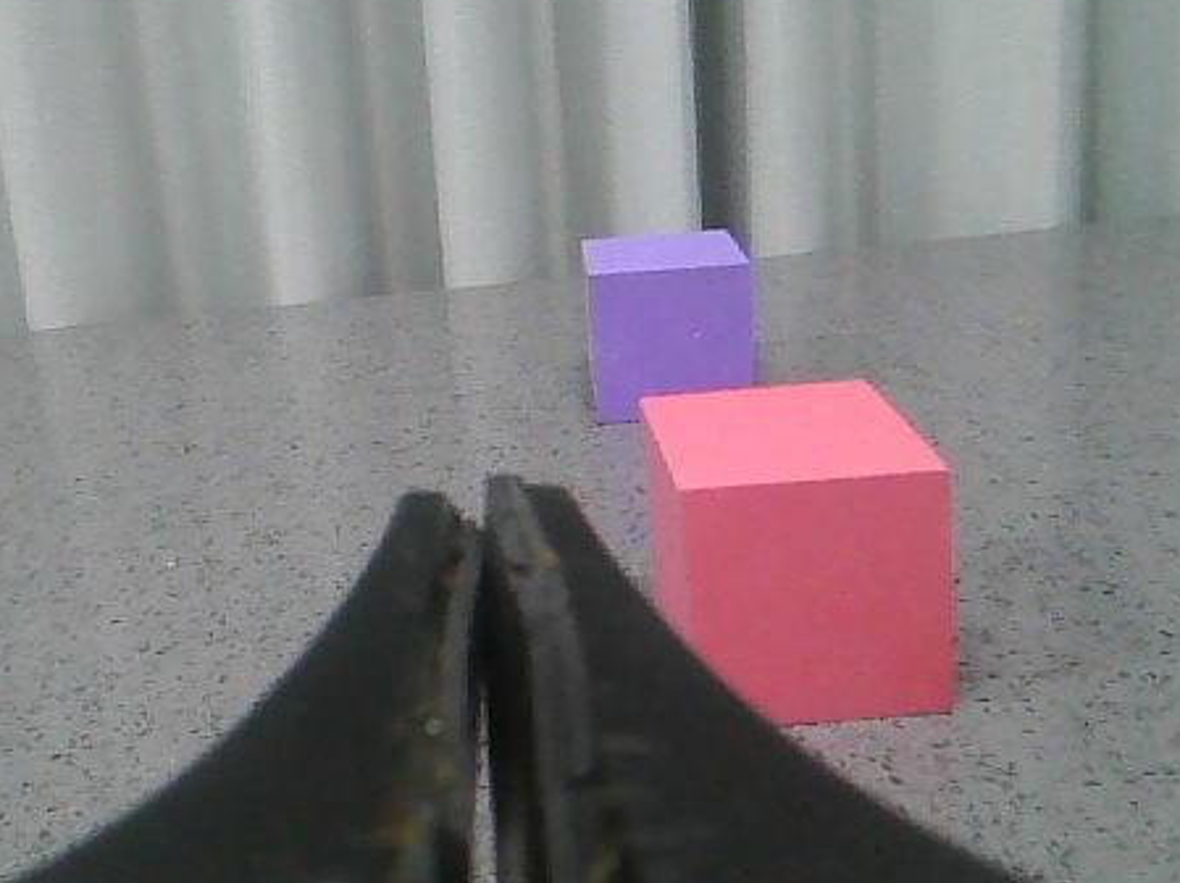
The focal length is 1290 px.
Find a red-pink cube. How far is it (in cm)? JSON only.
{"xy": [800, 498], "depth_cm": 28.4}
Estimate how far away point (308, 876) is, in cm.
6.0
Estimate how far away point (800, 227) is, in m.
0.727
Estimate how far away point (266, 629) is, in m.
0.362
